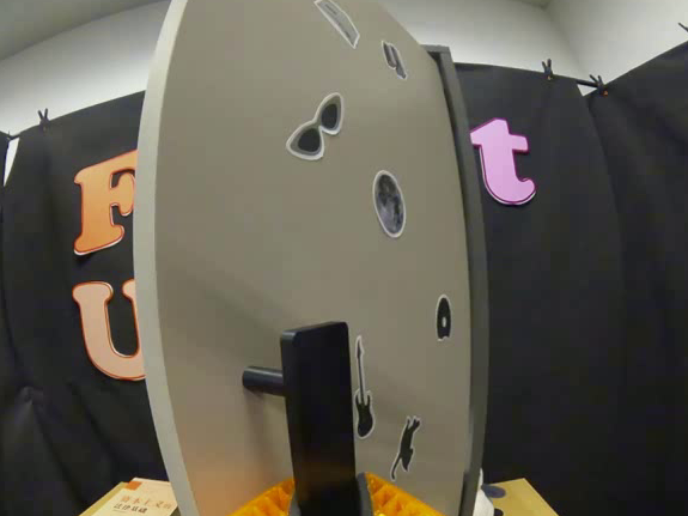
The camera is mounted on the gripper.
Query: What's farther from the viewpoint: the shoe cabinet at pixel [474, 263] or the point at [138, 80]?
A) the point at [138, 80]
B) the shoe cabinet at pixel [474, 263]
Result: A
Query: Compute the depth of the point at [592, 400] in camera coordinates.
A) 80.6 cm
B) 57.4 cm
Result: A
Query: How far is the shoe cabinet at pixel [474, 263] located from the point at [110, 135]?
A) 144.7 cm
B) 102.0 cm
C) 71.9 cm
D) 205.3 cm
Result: B
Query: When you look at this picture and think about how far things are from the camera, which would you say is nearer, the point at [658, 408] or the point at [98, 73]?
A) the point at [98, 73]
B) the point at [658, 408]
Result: B
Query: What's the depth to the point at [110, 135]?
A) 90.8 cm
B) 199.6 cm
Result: A
